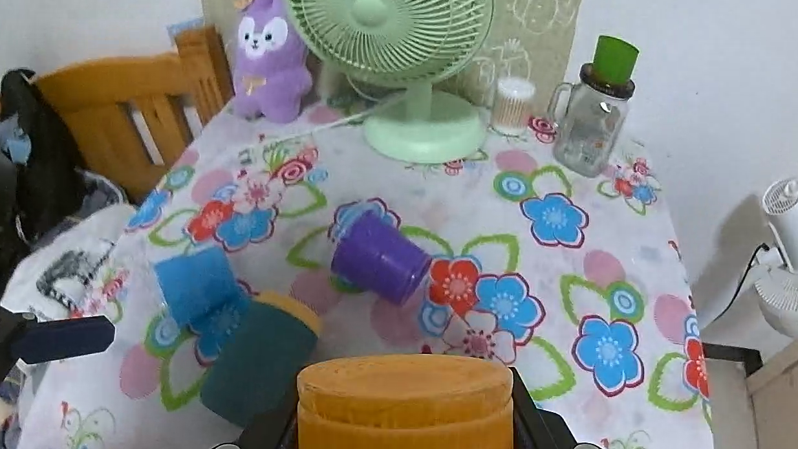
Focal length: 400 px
If the camera were focused on the purple cup, would switching to the purple plush toy mean focusing nearer?
Answer:
no
If the photo were rotated 90 degrees clockwise, which would be further left: the purple plush toy or the purple cup?
Answer:
the purple cup
Suppose one were moved onto the camera's line of sight to the other, both keeping their distances. Which of the purple cup or the purple plush toy would do the blocking?
Answer:
the purple cup
To move the purple plush toy farther from the frame's centre, would a right or left pan of the camera help?
Answer:
right
